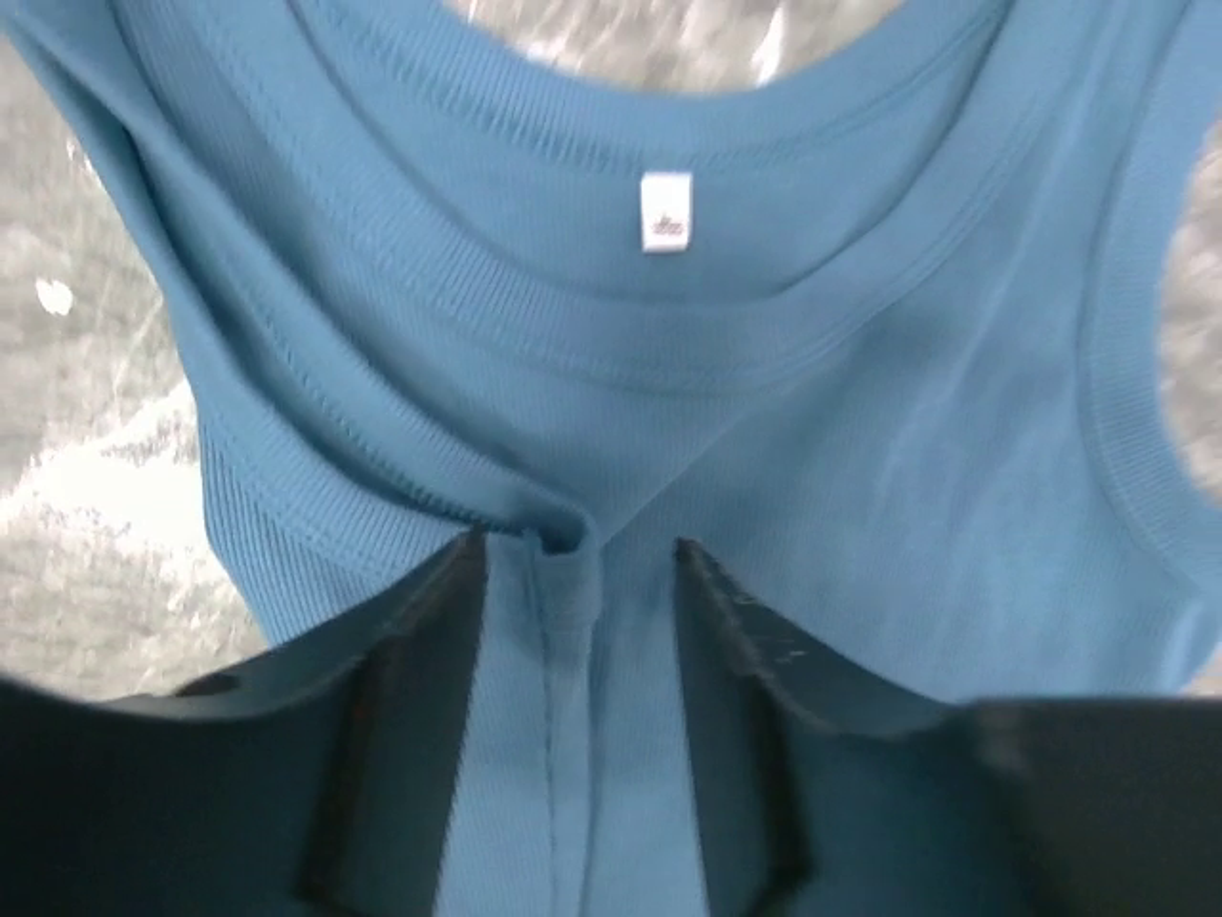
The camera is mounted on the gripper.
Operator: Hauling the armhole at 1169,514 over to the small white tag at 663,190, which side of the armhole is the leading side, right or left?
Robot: left
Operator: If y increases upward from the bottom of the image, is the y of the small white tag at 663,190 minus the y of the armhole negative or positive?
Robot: positive
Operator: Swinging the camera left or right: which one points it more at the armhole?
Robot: right
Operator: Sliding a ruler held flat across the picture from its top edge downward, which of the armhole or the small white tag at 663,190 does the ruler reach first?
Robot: the small white tag
